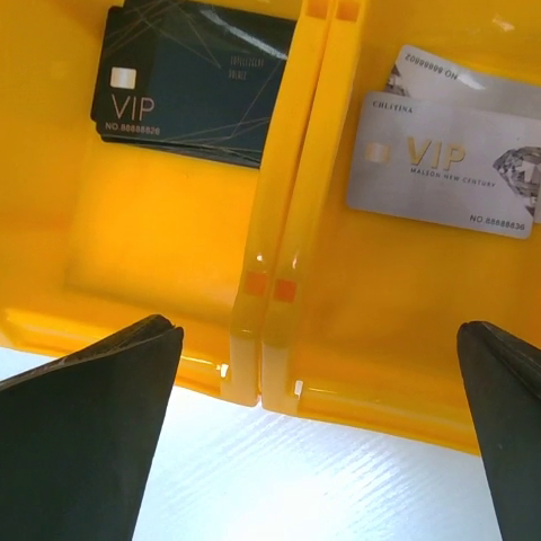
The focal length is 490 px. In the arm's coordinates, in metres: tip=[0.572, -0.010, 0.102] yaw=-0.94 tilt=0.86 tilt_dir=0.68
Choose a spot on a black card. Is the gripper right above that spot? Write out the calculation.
Black card: at (194, 55)
Going straight down, the gripper lands at: (328, 305)
Offset right in the picture ≈ -0.060 m
Offset up in the picture ≈ 0.111 m
Picture right, in the arm's axes = (cos(yaw), sin(yaw)) = (cos(-0.94), sin(-0.94)) = (0.590, -0.808)
Picture up, in the arm's axes = (-sin(yaw), cos(yaw)) = (0.808, 0.590)
Move = offset right × picture right + offset up × picture up = -0.060 × (0.590, -0.808) + 0.111 × (0.808, 0.590) = (0.054, 0.114) m
Goal = tip + move = (0.572, -0.010) + (0.054, 0.114) = (0.626, 0.104) m
Distance to move = √(0.054² + 0.114²) = 0.126 m
Lined up (within 0.02 m)? 0.126 ≥ 0.02, so no
